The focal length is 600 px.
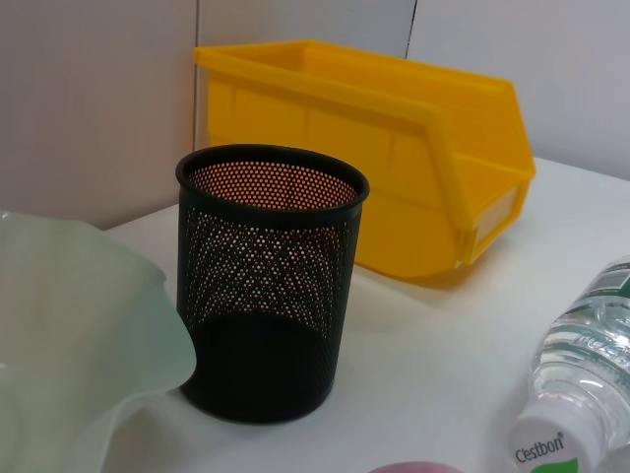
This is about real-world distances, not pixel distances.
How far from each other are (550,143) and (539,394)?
54.4 centimetres

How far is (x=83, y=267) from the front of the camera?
0.286 m

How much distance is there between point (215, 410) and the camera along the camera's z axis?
0.876ft

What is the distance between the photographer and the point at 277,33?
516 mm

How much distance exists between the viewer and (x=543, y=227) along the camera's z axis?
0.513m

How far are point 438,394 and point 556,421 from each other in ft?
0.260

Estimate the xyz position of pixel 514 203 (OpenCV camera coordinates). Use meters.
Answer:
(0.150, -0.026, 0.437)

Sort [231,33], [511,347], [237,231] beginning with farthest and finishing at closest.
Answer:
[231,33], [511,347], [237,231]

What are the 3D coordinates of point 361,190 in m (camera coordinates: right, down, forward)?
(0.023, -0.021, 0.254)

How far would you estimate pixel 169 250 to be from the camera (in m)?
0.402

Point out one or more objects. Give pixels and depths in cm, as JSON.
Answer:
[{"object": "bin", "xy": [394, 168], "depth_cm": 36.1}, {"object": "pen holder", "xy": [267, 286], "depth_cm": 24.1}]

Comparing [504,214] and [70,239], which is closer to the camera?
[70,239]

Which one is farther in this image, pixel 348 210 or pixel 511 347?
pixel 511 347

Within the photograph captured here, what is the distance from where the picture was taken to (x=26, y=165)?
0.353 meters

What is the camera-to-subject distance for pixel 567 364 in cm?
25.8

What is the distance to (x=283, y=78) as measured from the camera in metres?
0.383

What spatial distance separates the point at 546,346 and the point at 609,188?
42.3 centimetres

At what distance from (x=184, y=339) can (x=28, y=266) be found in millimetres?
118
